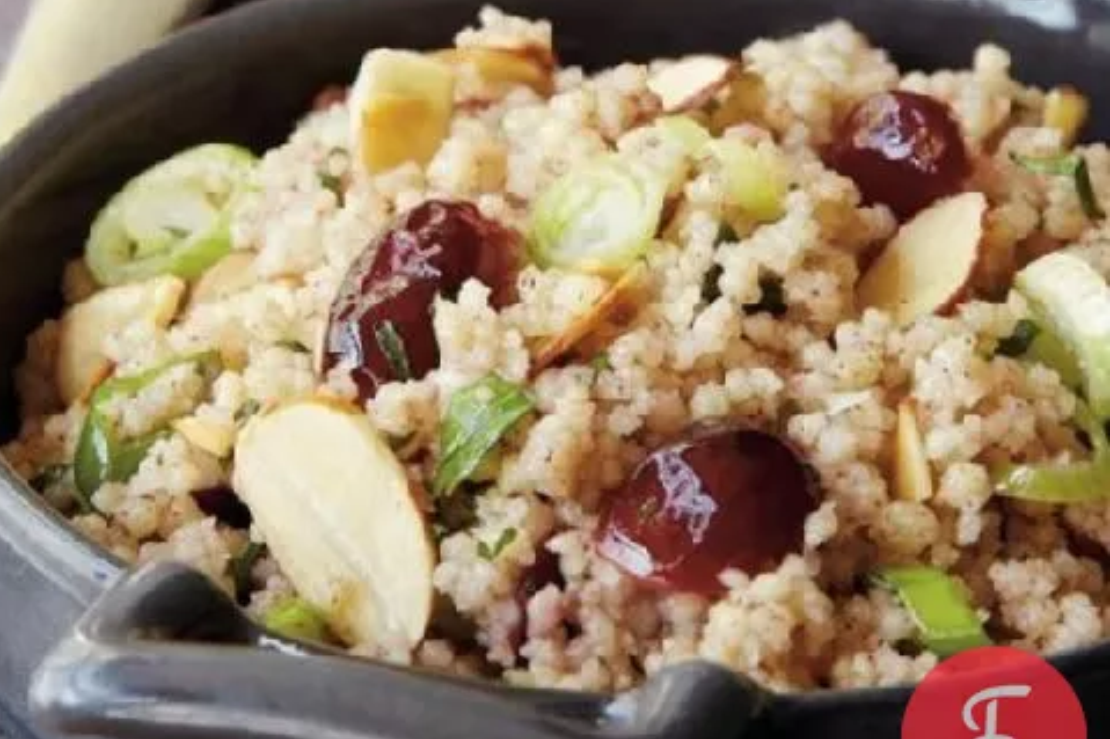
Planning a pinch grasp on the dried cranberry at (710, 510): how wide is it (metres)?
0.012 m

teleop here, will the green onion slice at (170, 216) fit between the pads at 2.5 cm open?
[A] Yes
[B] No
[A] Yes

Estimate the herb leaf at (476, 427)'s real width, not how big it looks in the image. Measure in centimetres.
0.5 cm

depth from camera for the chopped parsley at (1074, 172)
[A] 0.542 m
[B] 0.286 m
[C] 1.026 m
[B] 0.286 m

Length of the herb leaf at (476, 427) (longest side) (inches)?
0.4 in

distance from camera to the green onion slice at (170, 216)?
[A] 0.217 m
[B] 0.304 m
[B] 0.304 m

